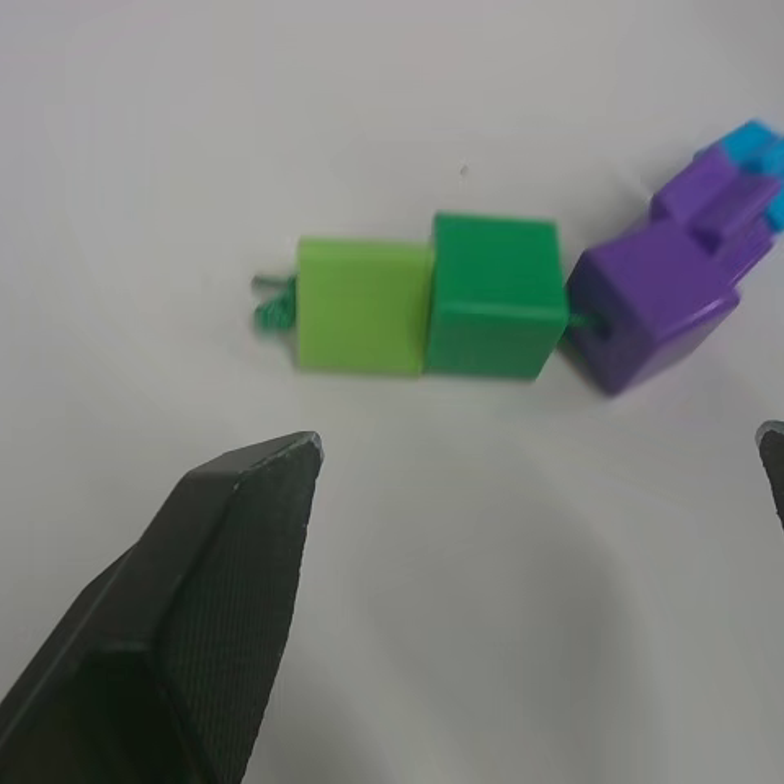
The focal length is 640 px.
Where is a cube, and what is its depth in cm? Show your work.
Pixel: (500, 301)
Endpoints: (494, 375), (504, 220)
Apparent size = √((504 - 494)² + (375 - 220)²) = 155 px
Physical size ≈ 3.8 cm
Depth = focal length · physical size / apparent size = 640 · 3.8 / 155 = 15.7 cm
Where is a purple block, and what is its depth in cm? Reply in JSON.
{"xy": [655, 294], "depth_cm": 15.2}
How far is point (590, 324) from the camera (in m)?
0.161
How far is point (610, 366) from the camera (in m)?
0.165
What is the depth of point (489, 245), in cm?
15.2
